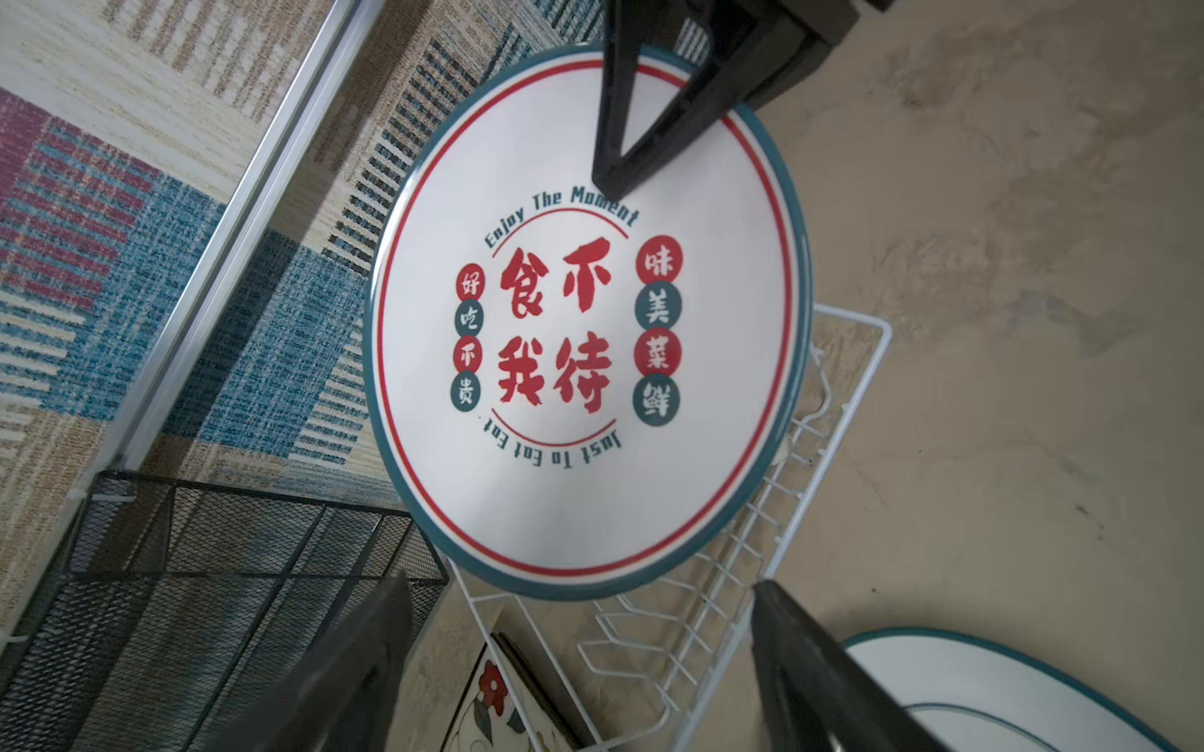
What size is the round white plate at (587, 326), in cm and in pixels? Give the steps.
Physical size ≈ 15.7 cm
Edge pixels: (479, 575), (647, 182)
Apparent size = sqrt((647 - 479)^2 + (575 - 182)^2) = 427 px
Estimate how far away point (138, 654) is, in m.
0.456
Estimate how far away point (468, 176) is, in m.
0.197
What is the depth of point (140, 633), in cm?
45.1
